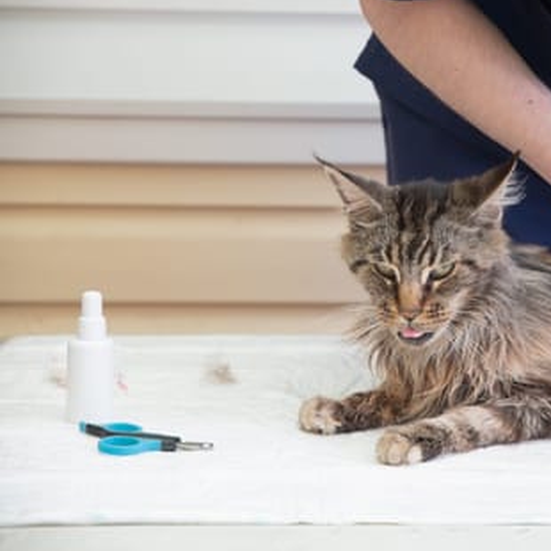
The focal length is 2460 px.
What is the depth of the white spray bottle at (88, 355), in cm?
193.8
